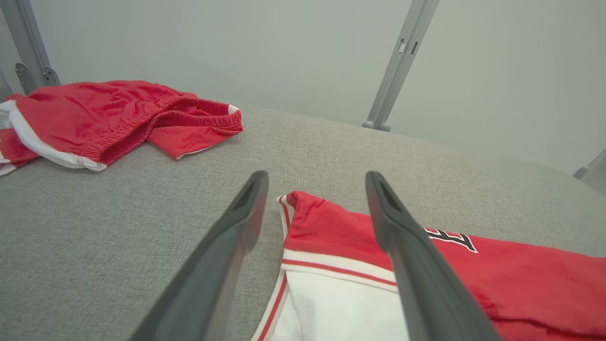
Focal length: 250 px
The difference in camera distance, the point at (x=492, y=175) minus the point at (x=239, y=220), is 32.3 cm.
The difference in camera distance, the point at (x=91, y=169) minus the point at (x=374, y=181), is 14.2 cm.
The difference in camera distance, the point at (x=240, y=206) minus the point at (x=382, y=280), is -11.4 cm.
